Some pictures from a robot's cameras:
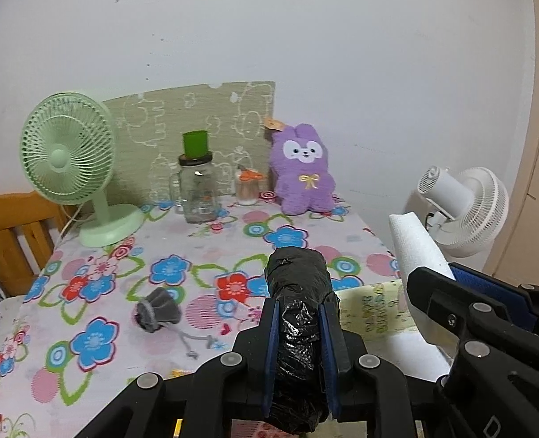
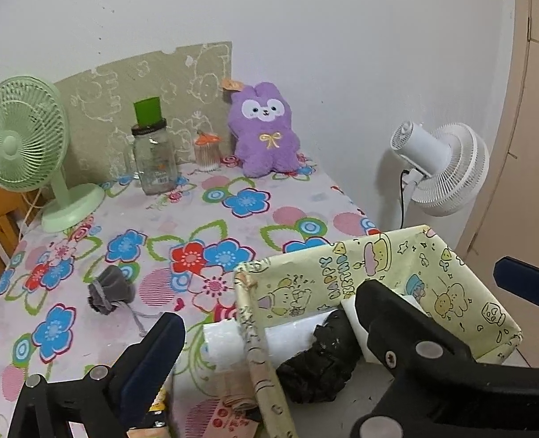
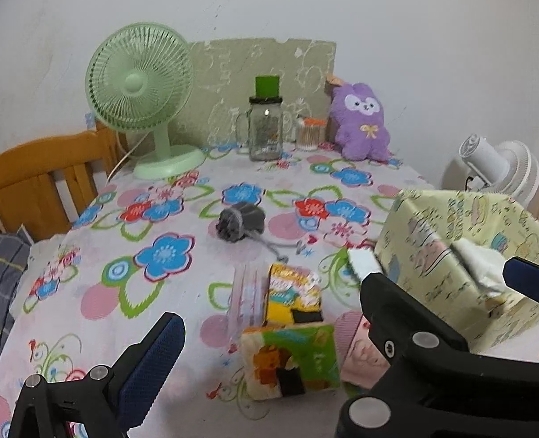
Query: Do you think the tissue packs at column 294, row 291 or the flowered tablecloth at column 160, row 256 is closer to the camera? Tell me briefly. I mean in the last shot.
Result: Going with the tissue packs.
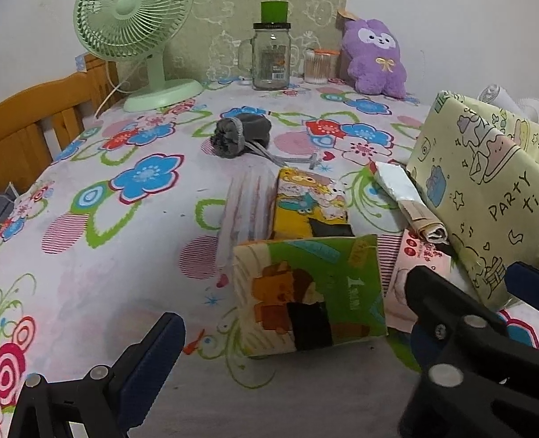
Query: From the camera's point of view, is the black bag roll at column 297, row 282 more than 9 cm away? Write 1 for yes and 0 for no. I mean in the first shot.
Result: 1
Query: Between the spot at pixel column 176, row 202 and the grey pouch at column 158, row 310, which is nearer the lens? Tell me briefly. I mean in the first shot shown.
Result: Going with the grey pouch at column 158, row 310.
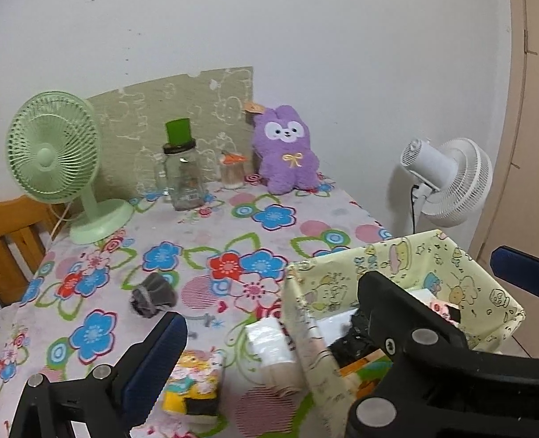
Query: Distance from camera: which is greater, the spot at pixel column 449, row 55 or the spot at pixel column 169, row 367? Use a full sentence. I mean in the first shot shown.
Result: The farther one is the spot at pixel column 449, row 55.
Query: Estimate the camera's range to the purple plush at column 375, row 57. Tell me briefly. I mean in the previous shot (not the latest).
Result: I'd say 46.7 cm.
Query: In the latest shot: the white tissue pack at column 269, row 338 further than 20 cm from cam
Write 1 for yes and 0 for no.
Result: 1
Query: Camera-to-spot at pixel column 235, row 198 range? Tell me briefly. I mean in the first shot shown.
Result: Estimated at 67.8 cm.
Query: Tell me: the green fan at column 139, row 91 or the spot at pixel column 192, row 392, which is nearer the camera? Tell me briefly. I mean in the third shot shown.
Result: The spot at pixel column 192, row 392 sits closer.
